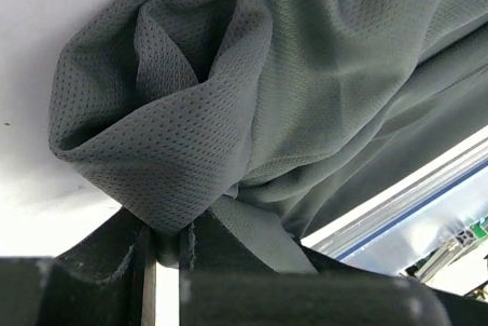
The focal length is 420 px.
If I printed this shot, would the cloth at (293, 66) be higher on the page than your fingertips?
yes
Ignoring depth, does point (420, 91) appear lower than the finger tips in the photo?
no
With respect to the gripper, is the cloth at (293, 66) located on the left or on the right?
right
